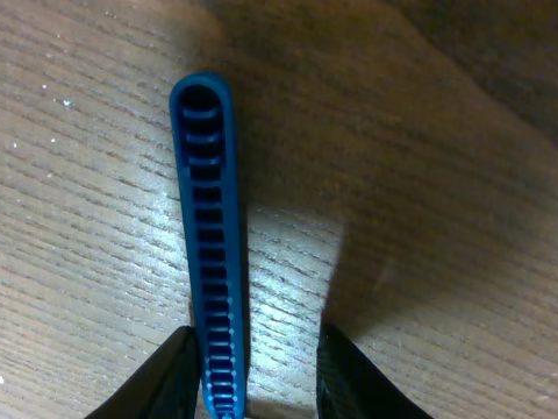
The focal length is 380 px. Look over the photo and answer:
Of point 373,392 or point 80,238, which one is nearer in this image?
point 373,392

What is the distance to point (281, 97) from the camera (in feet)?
0.236

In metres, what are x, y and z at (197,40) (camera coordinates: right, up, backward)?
(-0.015, 0.031, -0.068)

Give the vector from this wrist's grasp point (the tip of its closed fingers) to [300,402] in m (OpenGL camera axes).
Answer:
(0.014, -0.021, -0.013)

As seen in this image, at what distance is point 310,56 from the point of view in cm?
6.9

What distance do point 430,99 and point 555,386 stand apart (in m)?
0.081

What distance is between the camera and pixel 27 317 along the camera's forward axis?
101 mm

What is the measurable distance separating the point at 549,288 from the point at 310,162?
6.0 centimetres

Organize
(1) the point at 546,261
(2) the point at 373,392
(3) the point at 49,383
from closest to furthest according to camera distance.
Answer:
1. (2) the point at 373,392
2. (1) the point at 546,261
3. (3) the point at 49,383

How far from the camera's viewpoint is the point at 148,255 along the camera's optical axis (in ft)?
0.294

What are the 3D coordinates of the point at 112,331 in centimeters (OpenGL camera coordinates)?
(-4.6, -3.4, -10.1)

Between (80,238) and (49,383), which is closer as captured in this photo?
(80,238)

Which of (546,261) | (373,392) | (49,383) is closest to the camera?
(373,392)

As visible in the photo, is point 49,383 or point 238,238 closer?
point 238,238

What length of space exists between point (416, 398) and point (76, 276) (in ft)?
0.316

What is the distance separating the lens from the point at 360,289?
9.0 cm

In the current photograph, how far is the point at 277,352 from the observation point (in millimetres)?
100

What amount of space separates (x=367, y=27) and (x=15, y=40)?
0.067 meters

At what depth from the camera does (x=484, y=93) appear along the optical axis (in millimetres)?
70

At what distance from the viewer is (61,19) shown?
68 millimetres

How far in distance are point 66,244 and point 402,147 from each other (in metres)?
0.081

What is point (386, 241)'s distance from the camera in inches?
3.30

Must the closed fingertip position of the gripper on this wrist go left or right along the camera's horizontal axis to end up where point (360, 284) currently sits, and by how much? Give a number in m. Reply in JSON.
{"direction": "right", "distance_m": 0.027}

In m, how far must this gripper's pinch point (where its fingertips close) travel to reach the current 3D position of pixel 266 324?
0.007

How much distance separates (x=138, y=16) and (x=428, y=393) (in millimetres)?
113

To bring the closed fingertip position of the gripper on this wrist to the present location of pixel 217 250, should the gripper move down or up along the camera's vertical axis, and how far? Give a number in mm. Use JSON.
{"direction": "up", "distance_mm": 25}

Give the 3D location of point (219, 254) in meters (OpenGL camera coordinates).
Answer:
(-0.013, -0.010, -0.080)
